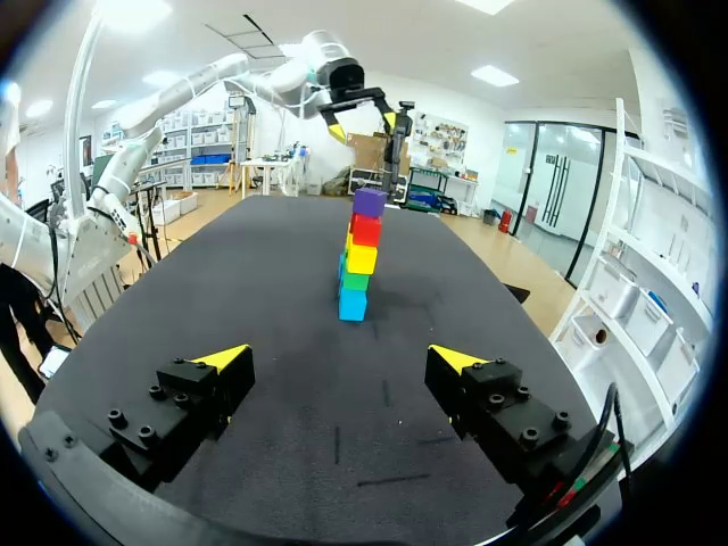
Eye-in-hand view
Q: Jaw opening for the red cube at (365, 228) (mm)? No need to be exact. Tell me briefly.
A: The red cube at (365, 228) is roughly 32 mm across.
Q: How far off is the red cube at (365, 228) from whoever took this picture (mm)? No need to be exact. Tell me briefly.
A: The red cube at (365, 228) lies at roughly 269 mm from the camera.
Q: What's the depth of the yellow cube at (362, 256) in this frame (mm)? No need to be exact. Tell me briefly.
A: In this image, the depth of the yellow cube at (362, 256) is roughly 277 mm.
